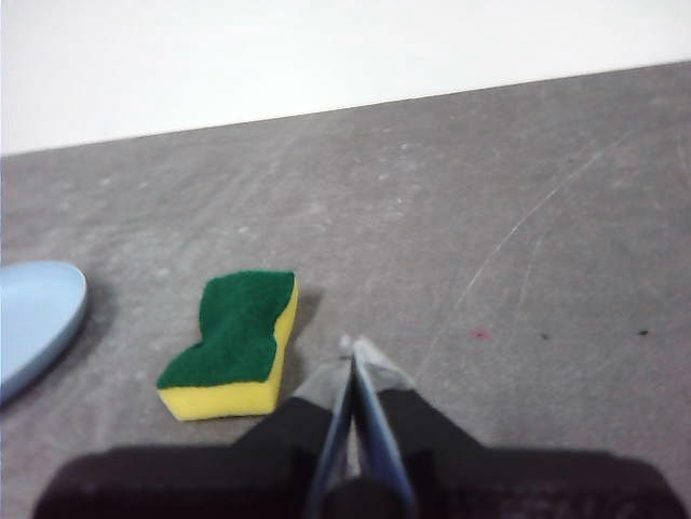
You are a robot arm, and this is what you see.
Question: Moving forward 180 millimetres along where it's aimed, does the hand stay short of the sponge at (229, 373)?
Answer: no

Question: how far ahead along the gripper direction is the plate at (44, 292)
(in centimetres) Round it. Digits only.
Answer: 27

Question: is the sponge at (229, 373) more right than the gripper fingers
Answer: no

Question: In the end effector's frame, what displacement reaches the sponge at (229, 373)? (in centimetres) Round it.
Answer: 7 to the left, 8 down, 11 forward

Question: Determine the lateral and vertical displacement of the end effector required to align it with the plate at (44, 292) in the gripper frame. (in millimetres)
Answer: 269 to the left, 110 down

